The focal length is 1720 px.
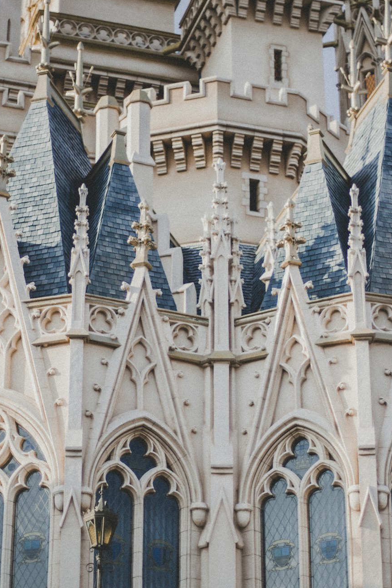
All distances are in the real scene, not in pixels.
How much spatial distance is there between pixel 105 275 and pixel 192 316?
1720mm

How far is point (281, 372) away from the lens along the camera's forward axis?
28973 mm

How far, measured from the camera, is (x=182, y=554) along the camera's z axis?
27.6 m

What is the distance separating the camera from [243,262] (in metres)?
34.9

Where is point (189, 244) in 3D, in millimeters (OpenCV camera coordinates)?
(-139, -1052, 36594)

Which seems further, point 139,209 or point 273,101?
point 273,101

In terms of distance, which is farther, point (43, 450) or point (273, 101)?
point (273, 101)

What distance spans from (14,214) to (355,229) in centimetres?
628

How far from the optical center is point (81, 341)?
1119 inches

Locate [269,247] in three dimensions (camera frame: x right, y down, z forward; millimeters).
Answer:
(1368, -871, 32067)

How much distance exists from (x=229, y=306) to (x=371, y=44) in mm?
29116

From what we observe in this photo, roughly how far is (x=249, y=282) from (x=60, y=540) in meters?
8.36

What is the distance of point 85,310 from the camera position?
1137 inches

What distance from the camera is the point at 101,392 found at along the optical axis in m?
28.2

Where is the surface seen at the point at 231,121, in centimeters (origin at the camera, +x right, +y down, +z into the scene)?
(84, -401, 4003)

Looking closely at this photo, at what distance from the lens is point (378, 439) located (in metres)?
27.9

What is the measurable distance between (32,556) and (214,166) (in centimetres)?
987

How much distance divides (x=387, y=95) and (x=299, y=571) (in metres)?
11.0

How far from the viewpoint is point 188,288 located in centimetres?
3075

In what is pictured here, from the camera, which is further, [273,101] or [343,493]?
[273,101]

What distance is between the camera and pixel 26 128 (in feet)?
110
